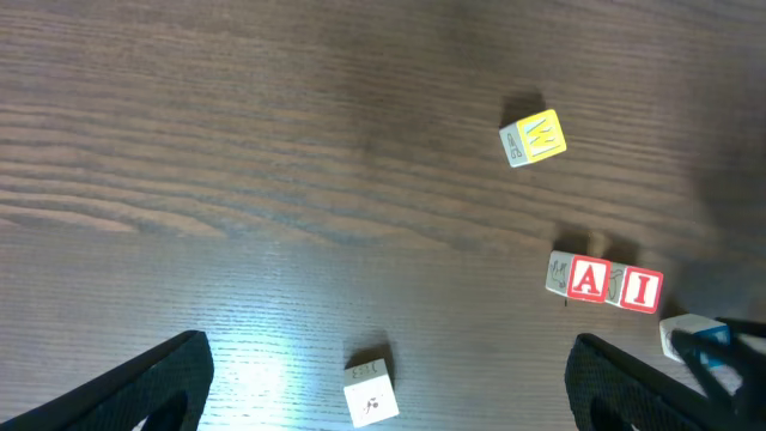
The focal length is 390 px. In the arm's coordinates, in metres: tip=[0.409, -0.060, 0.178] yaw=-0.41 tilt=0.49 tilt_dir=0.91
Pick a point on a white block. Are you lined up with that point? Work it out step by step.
White block: at (692, 323)
Spot straight below the gripper: (350, 266)
Offset right in the picture ≈ 0.259 m
Offset up in the picture ≈ -0.044 m
Picture right, in the arm's axes = (cos(yaw), sin(yaw)) = (cos(-0.41), sin(-0.41)) = (0.917, -0.399)
Picture up, in the arm's axes = (-sin(yaw), cos(yaw)) = (0.399, 0.917)
Move = offset right · picture right + offset up · picture up = 0.259 · (0.917, -0.399) + (-0.044) · (0.399, 0.917) = (0.220, -0.144) m
New position = tip + move = (0.409, -0.060) + (0.220, -0.144) = (0.629, -0.204) m
Distance to move = √(0.220² + (-0.144)²) = 0.263 m
Lined up (within 0.02 m)? 0.263 ≥ 0.02, so no
